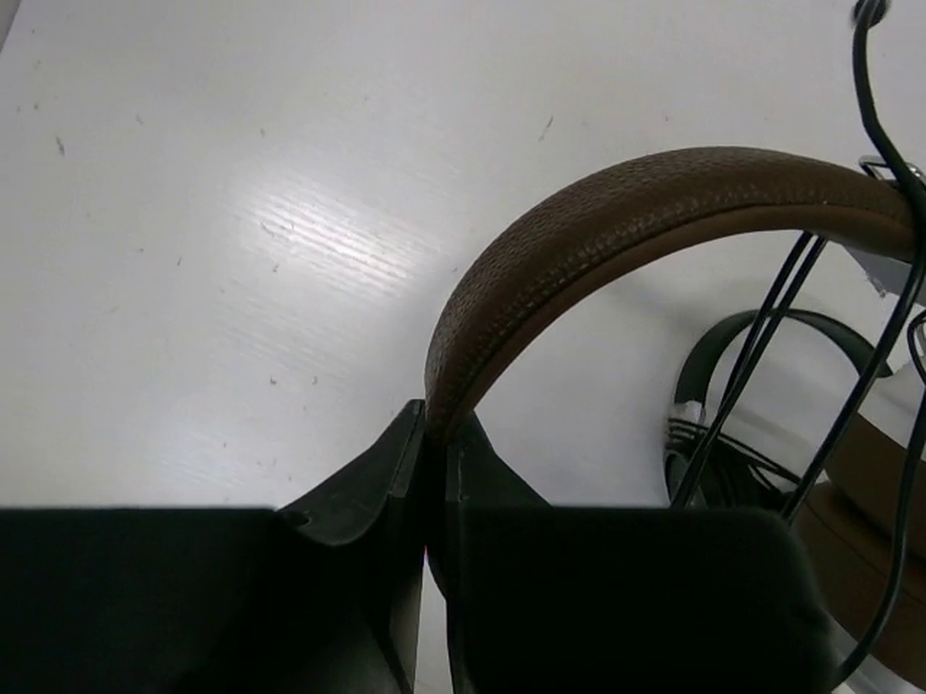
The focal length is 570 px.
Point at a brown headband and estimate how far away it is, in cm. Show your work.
Position in the image: (609, 219)
Edges: (430, 343), (859, 173)
Span in the image = √((859 − 430)² + (343 − 173)²) = 461 px
Physical span ≈ 9.1 cm
Distance from the camera = focal length × physical span / span in the image = 570 × 9.1 / 461 = 11.3 cm
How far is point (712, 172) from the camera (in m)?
0.103
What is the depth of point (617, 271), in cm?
10.3
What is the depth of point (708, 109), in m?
0.352
